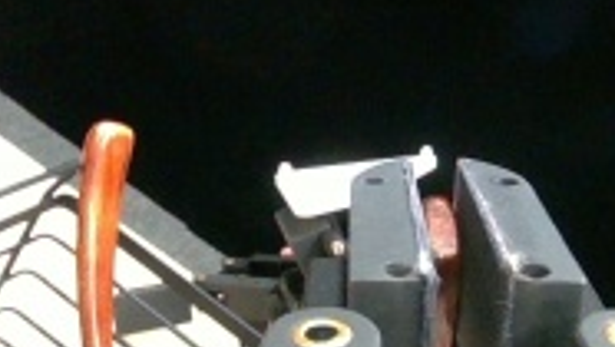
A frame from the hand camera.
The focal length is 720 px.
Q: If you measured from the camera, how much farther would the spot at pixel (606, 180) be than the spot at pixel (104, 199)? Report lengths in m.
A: around 0.99 meters
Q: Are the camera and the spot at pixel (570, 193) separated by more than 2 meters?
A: no
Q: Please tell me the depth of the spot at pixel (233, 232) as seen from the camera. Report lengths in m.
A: around 1.47 meters
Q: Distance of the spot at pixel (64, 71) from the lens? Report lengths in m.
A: around 1.44 meters
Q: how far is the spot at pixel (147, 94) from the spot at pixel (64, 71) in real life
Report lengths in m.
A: around 0.17 meters
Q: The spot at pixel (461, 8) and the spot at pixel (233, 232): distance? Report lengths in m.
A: around 0.64 meters
